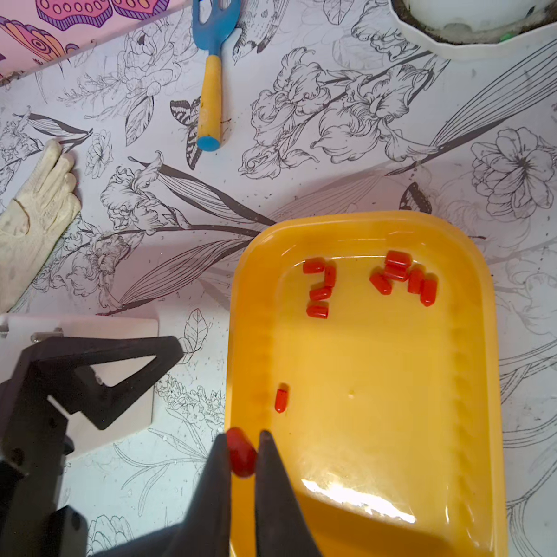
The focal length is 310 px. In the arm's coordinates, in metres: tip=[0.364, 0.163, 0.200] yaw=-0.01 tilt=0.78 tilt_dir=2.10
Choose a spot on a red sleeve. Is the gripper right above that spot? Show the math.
Red sleeve: at (241, 454)
Going straight down, the gripper lands at: (346, 380)
Gap right in the picture ≈ 0.005 m (measured parallel to the ground, though from here the point appears left of the landing spot)
Gap up in the picture ≈ 0.002 m
Picture right, in the arm's axes = (cos(yaw), sin(yaw)) = (cos(-0.01), sin(-0.01)) = (1.000, -0.010)
Picture up, in the arm's axes = (-sin(yaw), cos(yaw)) = (0.010, 1.000)
Move = gap right · picture right + gap up · picture up = 0.005 · (1.000, -0.010) + 0.002 · (0.010, 1.000) = (0.005, 0.002) m
New position = tip + move = (0.364, 0.163) + (0.005, 0.002) = (0.369, 0.165) m
Distance to move = √(0.005² + 0.002²) = 0.005 m
Lined up (within 0.02 m)? 0.005 < 0.02, so yes
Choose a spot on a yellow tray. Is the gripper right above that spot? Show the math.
Yellow tray: at (482, 337)
Going straight down, the gripper lands at: (346, 380)
Gap right in the picture ≈ 0.086 m
Gap up in the picture ≈ 0.033 m
Picture right, in the arm's axes = (cos(yaw), sin(yaw)) = (cos(-0.01), sin(-0.01)) = (1.000, -0.010)
Picture up, in the arm's axes = (-sin(yaw), cos(yaw)) = (0.010, 1.000)
Move = gap right · picture right + gap up · picture up = 0.086 · (1.000, -0.010) + 0.033 · (0.010, 1.000) = (0.086, 0.032) m
New position = tip + move = (0.364, 0.163) + (0.086, 0.032) = (0.450, 0.195) m
Distance to move = √(0.086² + 0.032²) = 0.092 m
Lined up (within 0.02 m)? 0.092 ≥ 0.02, so no
